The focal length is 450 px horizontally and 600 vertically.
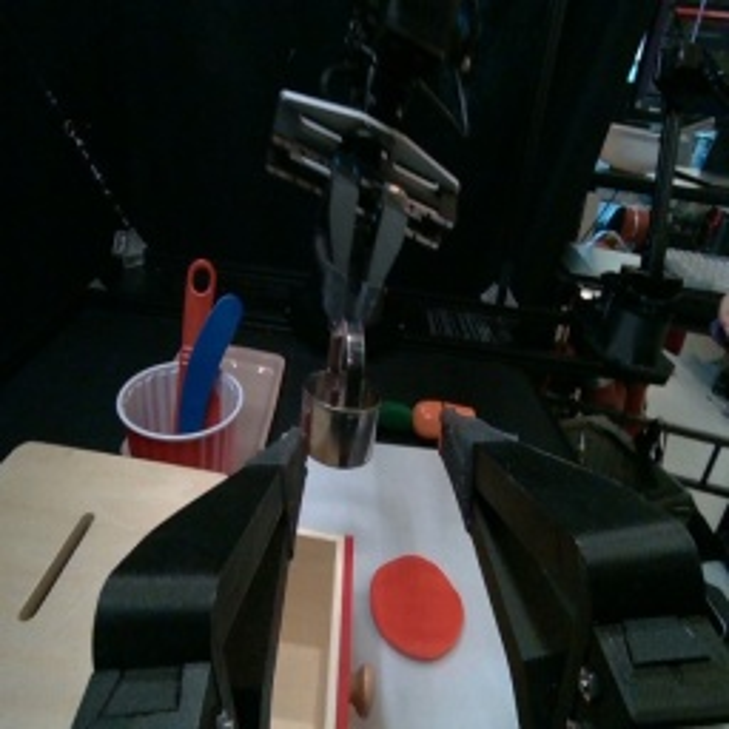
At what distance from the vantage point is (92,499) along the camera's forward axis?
10.98 inches

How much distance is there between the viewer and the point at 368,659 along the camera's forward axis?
33.4 cm

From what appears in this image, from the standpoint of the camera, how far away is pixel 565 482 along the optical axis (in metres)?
0.092

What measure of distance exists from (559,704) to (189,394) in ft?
1.172

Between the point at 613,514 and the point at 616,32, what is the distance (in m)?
0.953

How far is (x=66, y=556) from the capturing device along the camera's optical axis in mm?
249

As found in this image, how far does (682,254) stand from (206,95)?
44.07 inches

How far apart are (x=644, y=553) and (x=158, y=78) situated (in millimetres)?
970

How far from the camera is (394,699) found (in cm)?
31.4

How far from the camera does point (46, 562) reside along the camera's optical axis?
0.800ft

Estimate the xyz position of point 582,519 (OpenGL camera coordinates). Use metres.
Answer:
(0.038, -0.020, -0.079)

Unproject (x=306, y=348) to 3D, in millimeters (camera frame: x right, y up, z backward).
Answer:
(-96, 25, -695)

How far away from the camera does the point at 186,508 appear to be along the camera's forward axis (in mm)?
94

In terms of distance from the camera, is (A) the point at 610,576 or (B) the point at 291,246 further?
(B) the point at 291,246

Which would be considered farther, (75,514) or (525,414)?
(525,414)

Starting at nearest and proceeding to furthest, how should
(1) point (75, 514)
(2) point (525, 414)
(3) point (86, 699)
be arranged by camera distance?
(3) point (86, 699) → (1) point (75, 514) → (2) point (525, 414)

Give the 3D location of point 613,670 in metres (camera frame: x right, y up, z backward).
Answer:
(0.037, -0.034, -0.067)

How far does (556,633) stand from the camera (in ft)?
0.336

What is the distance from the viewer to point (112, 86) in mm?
816

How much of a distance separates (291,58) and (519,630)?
0.880 metres

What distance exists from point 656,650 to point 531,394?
2.111 feet

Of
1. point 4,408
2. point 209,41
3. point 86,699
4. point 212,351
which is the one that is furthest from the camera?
point 209,41

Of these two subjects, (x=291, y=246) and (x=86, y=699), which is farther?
(x=291, y=246)
